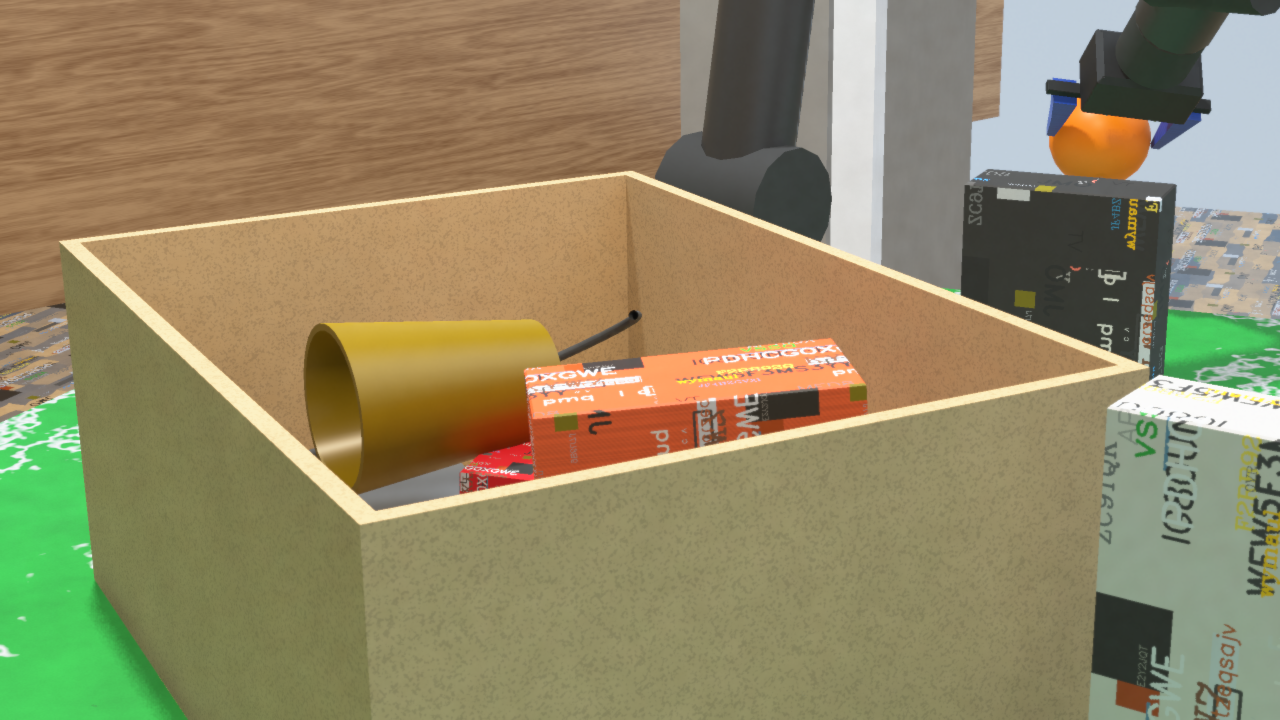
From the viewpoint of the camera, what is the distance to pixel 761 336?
0.936 meters

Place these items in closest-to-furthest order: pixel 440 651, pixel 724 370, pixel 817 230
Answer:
pixel 440 651, pixel 724 370, pixel 817 230

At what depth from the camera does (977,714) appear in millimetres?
712

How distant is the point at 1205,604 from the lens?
62.3 centimetres

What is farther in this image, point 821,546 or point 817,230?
point 817,230

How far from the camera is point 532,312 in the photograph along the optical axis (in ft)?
3.382

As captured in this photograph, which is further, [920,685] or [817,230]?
[817,230]

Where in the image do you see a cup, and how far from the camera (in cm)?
(418, 394), 80.0 cm

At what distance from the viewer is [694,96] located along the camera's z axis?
2.266 m

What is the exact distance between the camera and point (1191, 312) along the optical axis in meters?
1.383

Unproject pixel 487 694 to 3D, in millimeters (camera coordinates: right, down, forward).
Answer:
(-47, 104, 611)

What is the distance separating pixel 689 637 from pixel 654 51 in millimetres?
4740

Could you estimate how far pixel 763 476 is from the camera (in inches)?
25.17

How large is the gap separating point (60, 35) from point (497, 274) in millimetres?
3438

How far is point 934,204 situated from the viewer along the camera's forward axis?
270.0 centimetres

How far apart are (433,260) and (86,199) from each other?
3.504 meters

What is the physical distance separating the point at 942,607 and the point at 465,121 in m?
4.331

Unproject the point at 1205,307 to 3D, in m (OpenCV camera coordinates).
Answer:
(1.197, -0.111, 4.171)
